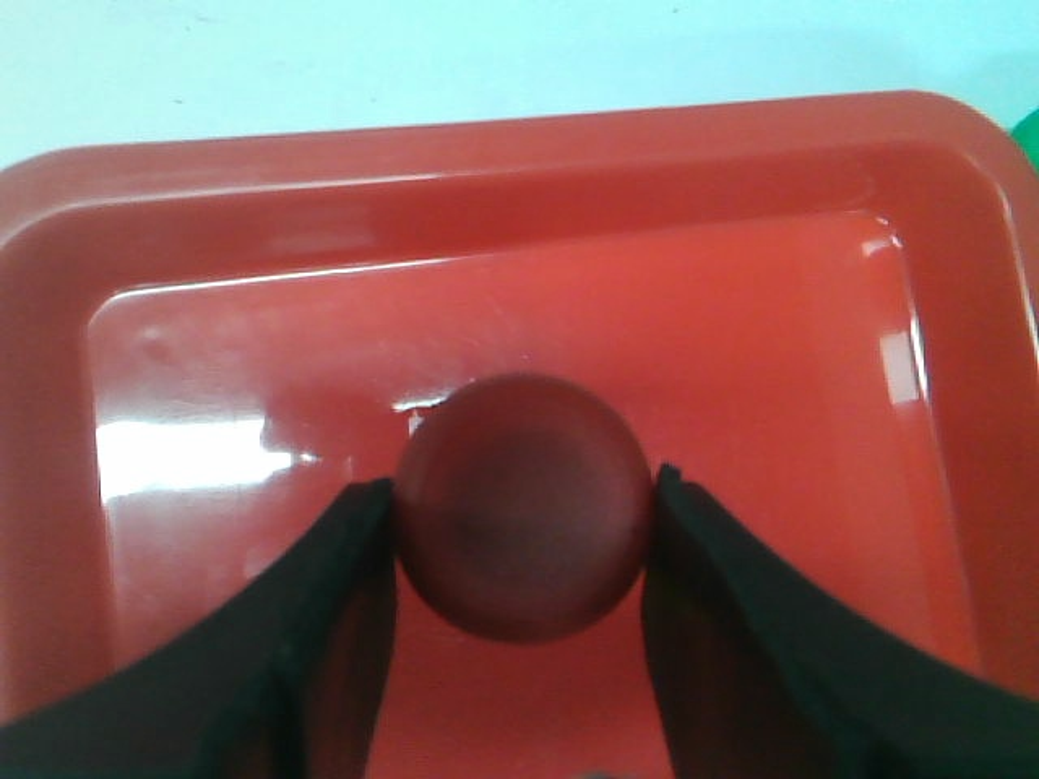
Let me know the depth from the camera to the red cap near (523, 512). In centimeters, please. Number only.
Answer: 11.2
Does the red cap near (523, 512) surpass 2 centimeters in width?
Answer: yes
